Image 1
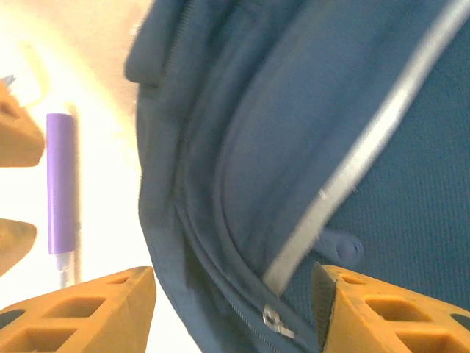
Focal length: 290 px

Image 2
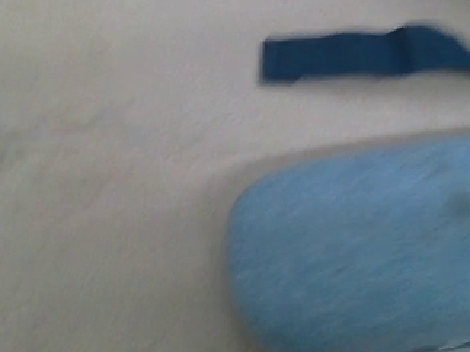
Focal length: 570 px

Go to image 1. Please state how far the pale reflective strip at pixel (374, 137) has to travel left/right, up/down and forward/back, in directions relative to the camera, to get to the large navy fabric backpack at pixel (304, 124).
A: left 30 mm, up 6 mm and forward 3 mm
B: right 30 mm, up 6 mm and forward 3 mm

A

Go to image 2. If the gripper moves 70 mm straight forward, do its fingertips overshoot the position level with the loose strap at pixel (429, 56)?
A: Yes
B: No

B

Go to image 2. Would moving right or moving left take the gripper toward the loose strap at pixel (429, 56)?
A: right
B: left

A

